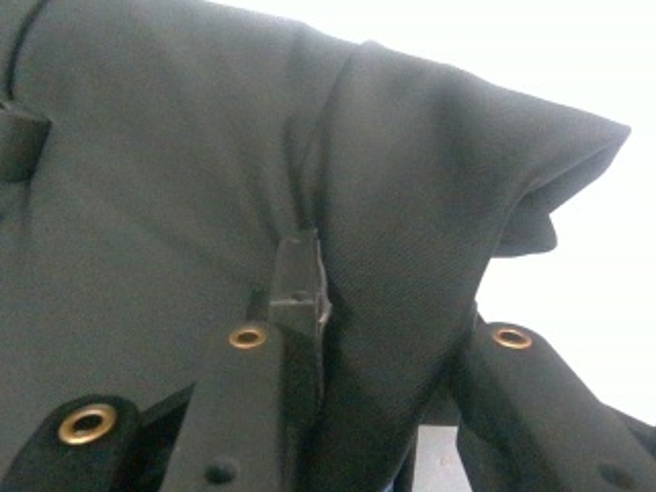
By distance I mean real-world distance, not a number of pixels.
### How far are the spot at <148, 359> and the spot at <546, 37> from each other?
21.4 cm

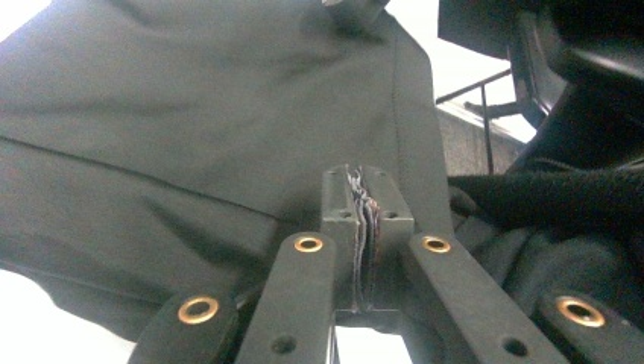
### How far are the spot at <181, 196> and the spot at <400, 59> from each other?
17.1 cm

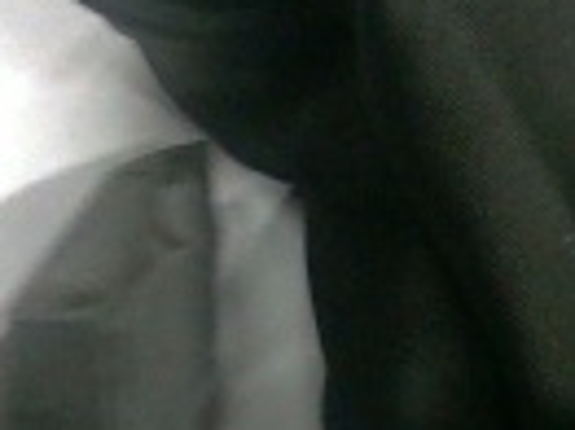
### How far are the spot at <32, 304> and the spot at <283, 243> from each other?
3.6 cm

